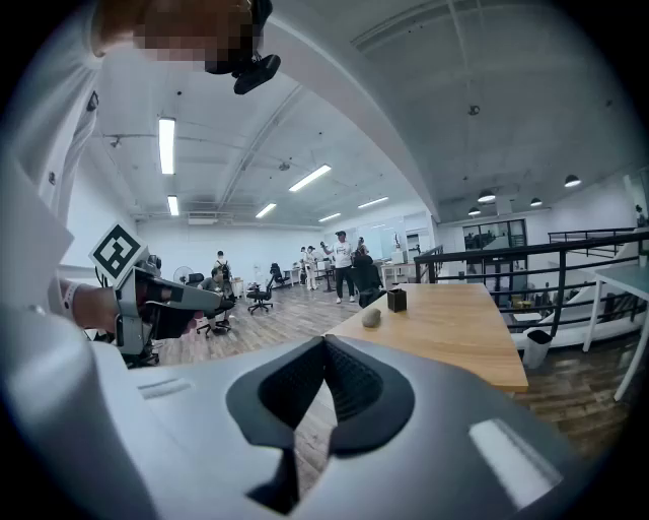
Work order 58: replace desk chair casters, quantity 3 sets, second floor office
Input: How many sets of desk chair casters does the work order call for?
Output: 3 sets
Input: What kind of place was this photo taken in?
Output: It was taken in a large, open indoor room with white walls, like an office or workshop.
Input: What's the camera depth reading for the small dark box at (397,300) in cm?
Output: 84 cm
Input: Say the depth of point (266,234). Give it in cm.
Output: 605 cm
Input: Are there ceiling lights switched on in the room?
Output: Yes, several ceiling lights are on.
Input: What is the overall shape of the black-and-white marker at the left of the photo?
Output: The marker is square, tilted so that it looks like a diamond.
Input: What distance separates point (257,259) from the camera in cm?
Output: 571 cm
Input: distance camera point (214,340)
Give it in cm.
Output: 202 cm
